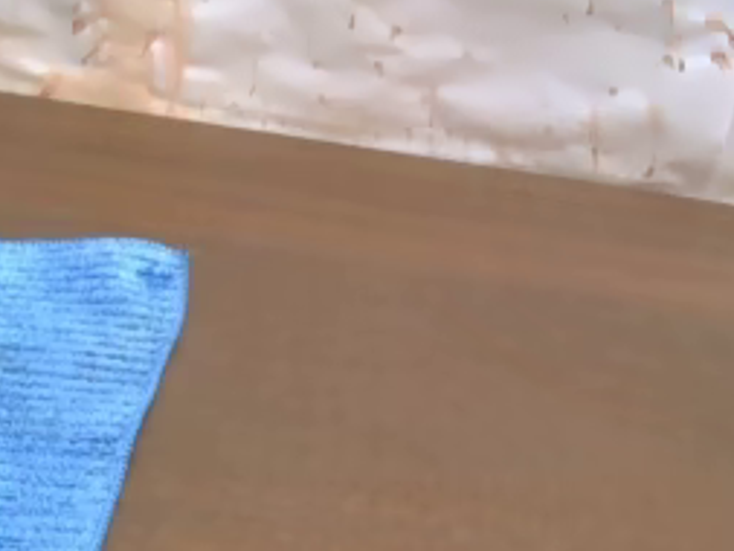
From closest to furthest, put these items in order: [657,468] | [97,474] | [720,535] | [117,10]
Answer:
[97,474], [720,535], [657,468], [117,10]

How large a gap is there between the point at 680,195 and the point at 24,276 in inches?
16.95

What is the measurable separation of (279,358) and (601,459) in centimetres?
14.2

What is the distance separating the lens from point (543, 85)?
1.996 feet

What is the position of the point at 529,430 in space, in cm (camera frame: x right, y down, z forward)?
(6.9, 6.5, 39.7)

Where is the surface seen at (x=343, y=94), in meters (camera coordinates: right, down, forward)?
(-0.015, -0.118, 0.610)

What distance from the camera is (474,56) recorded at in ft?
1.965

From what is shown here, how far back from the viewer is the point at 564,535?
34.8cm

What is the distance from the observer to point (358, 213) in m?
0.539

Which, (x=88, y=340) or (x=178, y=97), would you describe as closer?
(x=88, y=340)

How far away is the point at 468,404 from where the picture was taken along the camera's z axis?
406 millimetres

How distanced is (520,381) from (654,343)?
0.090m

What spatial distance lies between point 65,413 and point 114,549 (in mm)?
67

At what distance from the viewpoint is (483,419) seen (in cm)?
40.0

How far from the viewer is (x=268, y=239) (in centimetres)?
49.6

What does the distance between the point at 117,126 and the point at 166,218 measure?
117 millimetres

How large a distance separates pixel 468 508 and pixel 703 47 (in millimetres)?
383

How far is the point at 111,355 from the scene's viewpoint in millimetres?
389

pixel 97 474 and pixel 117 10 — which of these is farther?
pixel 117 10

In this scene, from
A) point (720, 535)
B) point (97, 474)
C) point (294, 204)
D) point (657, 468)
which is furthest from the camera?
point (294, 204)

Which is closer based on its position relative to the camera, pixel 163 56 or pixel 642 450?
pixel 642 450

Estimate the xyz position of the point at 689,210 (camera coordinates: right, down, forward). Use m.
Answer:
(0.214, -0.044, 0.623)

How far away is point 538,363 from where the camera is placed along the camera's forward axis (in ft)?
1.449
